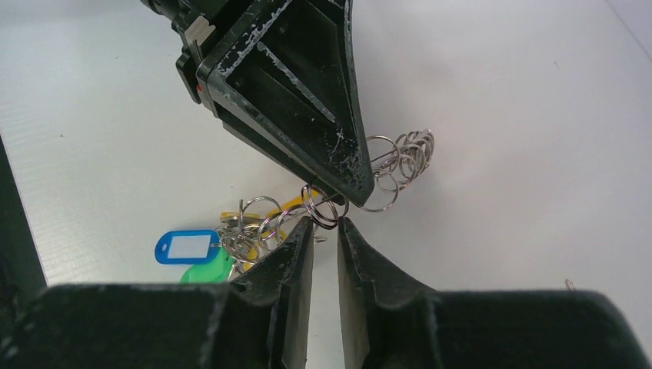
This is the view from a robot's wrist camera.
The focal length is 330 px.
(1) Seen through the back of a slide of this image, which side holds the blue tag near [184, 246], left or right?
Solution: Right
(2) Which half of the picture (right or left) would you mask so that the green tag near [209, 273] disappears?
Solution: Left
